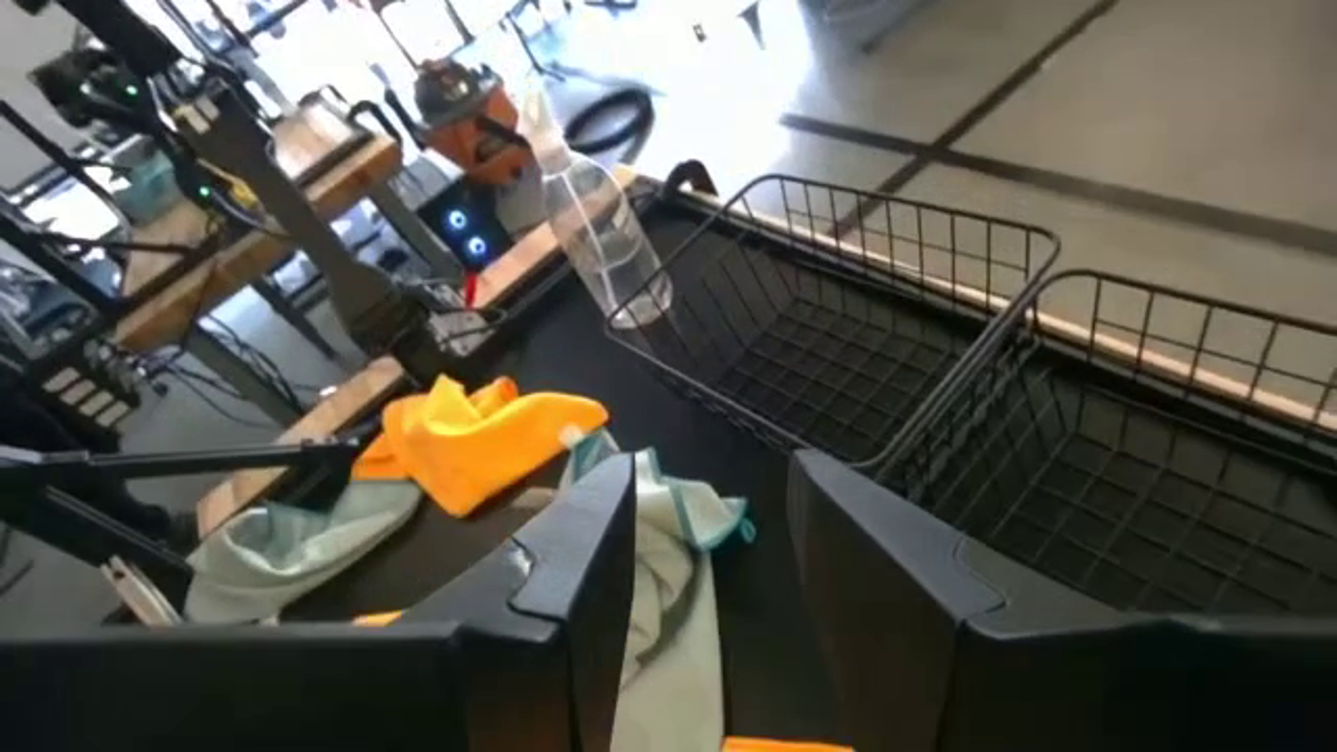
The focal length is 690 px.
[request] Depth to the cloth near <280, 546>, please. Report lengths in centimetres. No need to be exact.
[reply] 70 centimetres
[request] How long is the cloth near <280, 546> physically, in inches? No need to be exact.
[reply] 9 inches
